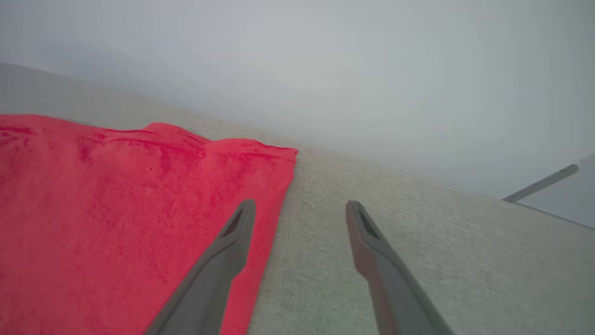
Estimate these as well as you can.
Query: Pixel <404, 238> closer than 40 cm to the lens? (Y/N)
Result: Y
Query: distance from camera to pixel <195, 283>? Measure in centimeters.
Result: 6.7
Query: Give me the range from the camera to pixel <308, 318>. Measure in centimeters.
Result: 16.5
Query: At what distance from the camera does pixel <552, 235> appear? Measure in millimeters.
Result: 222
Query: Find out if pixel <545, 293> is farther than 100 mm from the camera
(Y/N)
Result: Y
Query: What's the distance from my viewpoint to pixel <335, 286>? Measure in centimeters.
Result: 17.8
